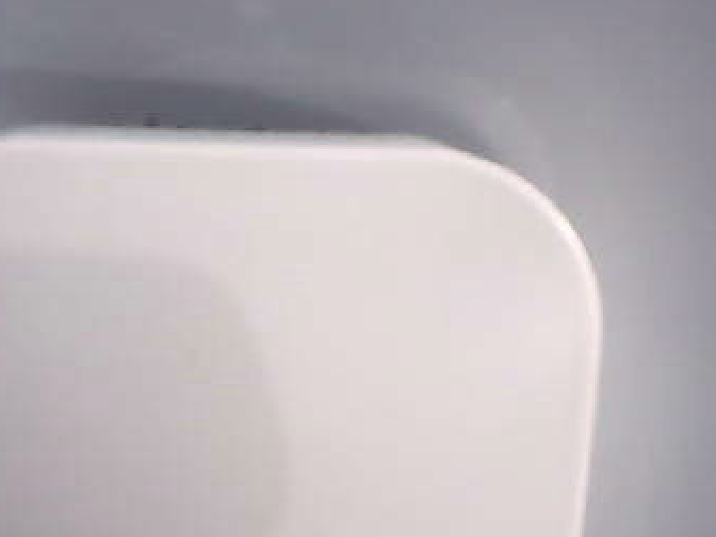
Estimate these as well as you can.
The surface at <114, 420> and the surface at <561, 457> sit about 0.04 m from each other.
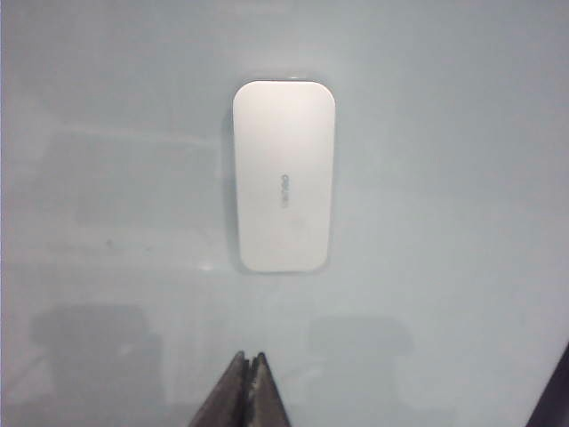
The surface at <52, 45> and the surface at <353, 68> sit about 0.18 m from each other.
